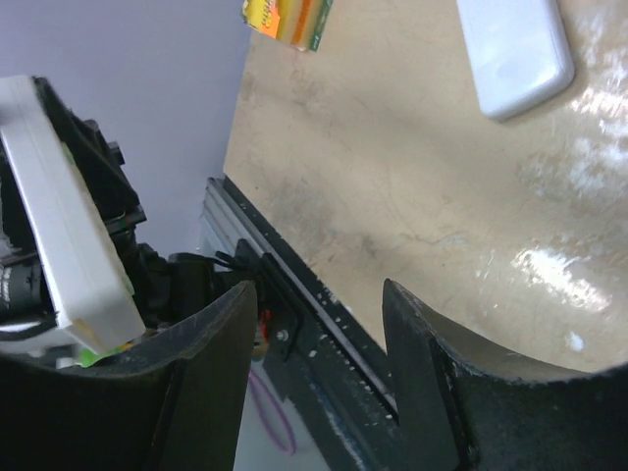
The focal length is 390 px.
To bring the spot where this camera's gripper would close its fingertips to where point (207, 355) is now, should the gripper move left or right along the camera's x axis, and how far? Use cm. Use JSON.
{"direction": "left", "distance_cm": 2.4}

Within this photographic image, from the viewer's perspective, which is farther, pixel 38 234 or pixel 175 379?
pixel 38 234

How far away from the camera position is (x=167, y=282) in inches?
15.71

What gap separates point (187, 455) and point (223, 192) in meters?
0.621

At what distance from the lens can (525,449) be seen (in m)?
0.052

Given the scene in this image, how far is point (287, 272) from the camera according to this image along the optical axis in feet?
1.609

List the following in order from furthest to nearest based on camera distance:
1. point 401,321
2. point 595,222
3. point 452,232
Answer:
point 452,232 > point 595,222 > point 401,321

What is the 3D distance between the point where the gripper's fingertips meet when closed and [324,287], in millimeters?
279

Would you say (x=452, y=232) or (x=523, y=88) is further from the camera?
(x=452, y=232)

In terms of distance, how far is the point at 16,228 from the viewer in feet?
0.648

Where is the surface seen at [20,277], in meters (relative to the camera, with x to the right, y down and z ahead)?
(-0.221, 0.026, 0.280)

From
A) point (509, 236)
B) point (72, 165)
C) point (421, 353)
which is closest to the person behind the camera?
point (421, 353)

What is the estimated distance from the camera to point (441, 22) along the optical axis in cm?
29.7

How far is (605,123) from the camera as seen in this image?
8.08 inches

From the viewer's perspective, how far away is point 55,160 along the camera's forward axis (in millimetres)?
156

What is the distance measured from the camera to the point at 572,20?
22.0cm

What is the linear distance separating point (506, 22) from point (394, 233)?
169 mm

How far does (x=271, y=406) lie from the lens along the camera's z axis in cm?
49.4

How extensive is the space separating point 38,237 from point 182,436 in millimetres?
104

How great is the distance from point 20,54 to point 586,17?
2.057ft

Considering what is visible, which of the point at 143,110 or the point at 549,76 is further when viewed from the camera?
the point at 143,110

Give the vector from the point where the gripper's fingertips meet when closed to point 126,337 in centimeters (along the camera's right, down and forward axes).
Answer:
(-6.9, 1.7, -1.1)

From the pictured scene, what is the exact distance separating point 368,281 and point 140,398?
313 millimetres

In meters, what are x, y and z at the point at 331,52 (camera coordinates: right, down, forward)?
(0.010, -0.205, 0.416)

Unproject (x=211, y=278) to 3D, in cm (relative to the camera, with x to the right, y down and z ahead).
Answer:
(-13.0, 4.3, 45.6)

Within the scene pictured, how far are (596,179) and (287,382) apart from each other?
377 millimetres

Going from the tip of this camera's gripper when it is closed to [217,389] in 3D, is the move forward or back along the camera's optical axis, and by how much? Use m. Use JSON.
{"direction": "back", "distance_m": 0.056}
